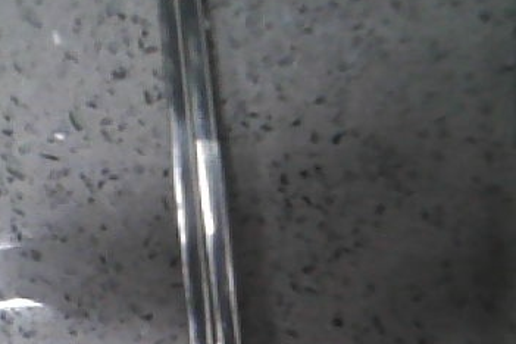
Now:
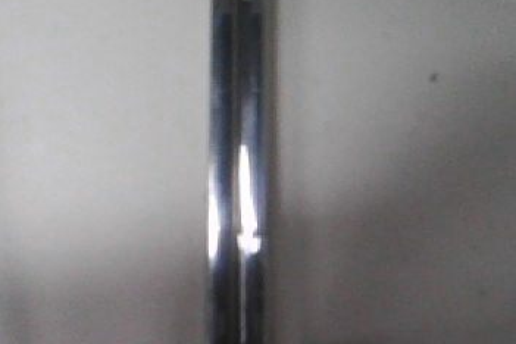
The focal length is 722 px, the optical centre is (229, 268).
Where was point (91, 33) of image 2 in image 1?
out of view
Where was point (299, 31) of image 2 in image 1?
out of view
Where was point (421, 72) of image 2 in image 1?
out of view
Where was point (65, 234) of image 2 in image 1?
out of view
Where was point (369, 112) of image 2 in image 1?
out of view
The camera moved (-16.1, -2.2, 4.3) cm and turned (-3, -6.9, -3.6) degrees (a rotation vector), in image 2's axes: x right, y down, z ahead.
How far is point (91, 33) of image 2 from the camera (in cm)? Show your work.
Match in image 1: out of view, so can't triangulate
Depth: about 11.2 cm
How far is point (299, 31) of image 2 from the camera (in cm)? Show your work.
Match in image 1: out of view, so can't triangulate
Depth: about 11.0 cm
